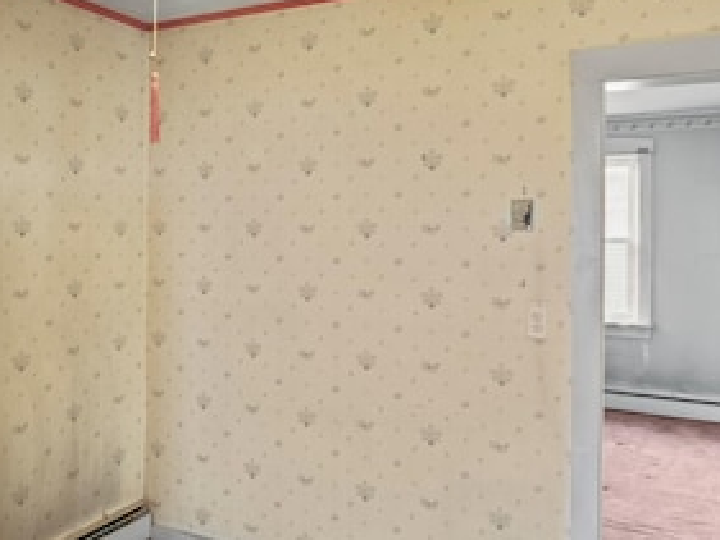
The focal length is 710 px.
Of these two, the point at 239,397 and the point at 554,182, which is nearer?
the point at 554,182

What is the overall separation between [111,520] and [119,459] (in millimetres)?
274

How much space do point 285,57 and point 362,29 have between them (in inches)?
13.9

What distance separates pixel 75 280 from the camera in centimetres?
290

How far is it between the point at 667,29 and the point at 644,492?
9.53ft

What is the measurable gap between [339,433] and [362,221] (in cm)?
88

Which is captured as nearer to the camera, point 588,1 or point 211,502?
point 588,1

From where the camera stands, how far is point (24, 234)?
265 cm

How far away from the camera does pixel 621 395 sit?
6277mm

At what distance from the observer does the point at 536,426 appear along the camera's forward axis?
2615 mm

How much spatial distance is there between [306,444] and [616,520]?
1.92m

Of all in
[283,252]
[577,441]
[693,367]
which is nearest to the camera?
[577,441]

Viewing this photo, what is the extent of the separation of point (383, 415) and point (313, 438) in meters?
0.34

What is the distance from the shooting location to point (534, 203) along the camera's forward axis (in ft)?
8.61

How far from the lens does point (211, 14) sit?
3134mm

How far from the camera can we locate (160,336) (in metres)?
3.28

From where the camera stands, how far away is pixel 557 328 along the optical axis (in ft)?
8.50

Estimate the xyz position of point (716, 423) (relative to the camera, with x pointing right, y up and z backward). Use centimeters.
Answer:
(276, -123, -591)

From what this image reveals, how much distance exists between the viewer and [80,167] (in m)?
2.91

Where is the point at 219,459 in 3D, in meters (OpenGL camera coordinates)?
(-0.65, -0.87, -3.15)

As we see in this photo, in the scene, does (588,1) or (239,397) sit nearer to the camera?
(588,1)

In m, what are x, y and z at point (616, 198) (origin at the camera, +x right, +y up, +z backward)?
(2.09, 0.58, -6.27)

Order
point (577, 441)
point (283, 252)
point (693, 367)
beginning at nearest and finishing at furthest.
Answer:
point (577, 441), point (283, 252), point (693, 367)
